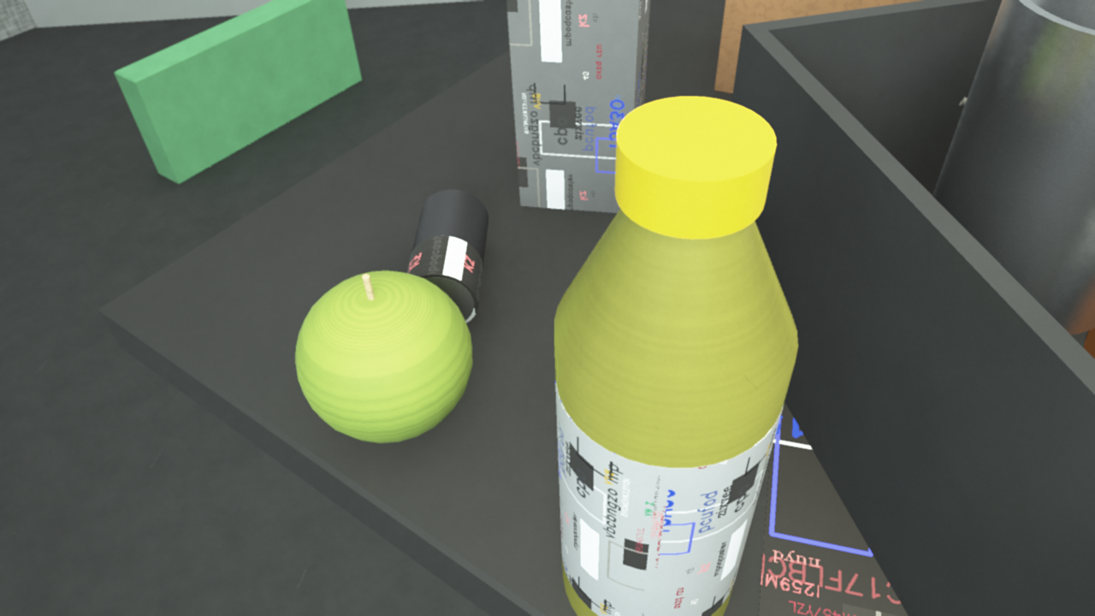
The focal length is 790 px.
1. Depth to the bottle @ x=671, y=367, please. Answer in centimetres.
16.3 cm
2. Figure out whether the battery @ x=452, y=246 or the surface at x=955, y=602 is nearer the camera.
The surface at x=955, y=602
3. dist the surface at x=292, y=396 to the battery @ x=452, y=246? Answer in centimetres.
9.2 cm
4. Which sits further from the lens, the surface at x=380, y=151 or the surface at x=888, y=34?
The surface at x=380, y=151
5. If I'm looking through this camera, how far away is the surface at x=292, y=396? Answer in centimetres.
32.9 cm
